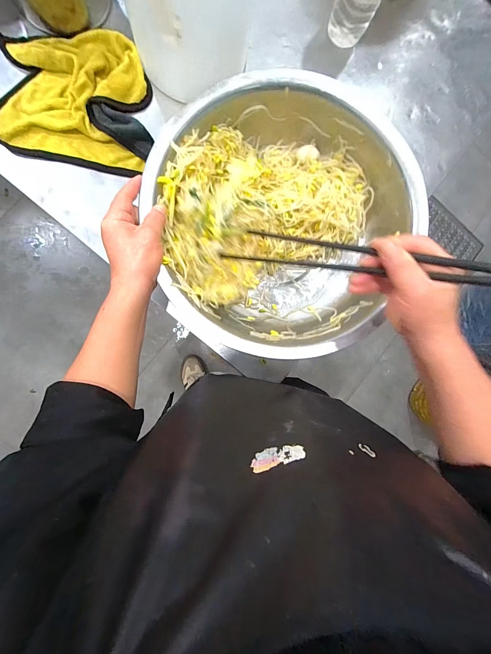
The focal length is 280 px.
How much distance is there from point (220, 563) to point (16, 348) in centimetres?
137.2

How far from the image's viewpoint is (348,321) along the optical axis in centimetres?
37.7

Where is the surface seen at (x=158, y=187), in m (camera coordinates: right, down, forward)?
(-0.106, -0.170, 0.345)

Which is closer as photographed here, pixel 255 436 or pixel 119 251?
pixel 255 436

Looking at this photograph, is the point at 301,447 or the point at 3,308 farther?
the point at 3,308

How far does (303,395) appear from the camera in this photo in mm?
303

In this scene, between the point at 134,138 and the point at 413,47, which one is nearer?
the point at 134,138

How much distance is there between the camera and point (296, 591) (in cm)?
11.5

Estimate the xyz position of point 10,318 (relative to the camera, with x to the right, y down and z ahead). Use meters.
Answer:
(-0.944, -0.033, 1.142)

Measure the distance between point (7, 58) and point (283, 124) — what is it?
1.280 ft

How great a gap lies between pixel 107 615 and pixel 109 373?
19.3 centimetres

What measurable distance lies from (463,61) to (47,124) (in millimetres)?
694

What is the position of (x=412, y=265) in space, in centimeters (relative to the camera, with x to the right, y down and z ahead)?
(15.1, -5.5, 25.6)

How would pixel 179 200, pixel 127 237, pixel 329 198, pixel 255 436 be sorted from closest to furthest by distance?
pixel 255 436, pixel 127 237, pixel 179 200, pixel 329 198

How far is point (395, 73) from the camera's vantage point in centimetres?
48.2

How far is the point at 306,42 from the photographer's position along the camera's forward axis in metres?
0.456

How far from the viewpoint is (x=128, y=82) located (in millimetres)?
402

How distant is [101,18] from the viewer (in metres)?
0.409

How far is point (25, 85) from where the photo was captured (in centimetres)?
39.6

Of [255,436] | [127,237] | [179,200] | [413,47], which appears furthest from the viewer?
[413,47]

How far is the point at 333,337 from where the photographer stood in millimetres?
359

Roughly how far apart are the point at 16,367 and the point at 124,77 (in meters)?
1.190

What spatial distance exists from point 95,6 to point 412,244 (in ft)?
1.751
